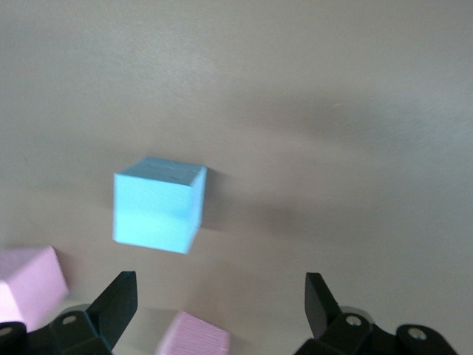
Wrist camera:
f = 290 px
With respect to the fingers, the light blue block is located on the left.
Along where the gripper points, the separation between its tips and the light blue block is 0.061 meters.
